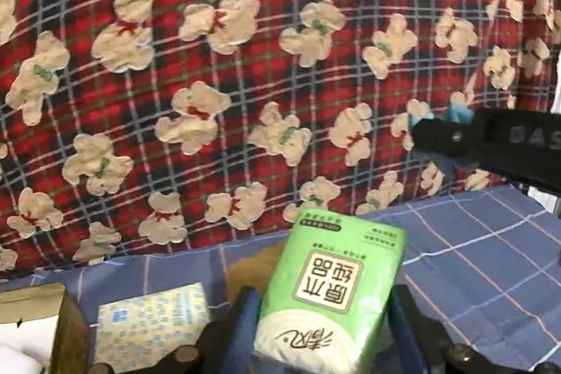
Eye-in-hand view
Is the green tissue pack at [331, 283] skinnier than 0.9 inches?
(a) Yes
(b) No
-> b
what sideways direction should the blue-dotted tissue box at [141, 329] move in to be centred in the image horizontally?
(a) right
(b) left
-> a
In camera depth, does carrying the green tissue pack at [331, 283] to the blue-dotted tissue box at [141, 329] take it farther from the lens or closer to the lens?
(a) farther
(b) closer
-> a
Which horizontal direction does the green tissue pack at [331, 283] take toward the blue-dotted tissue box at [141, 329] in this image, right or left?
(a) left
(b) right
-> a
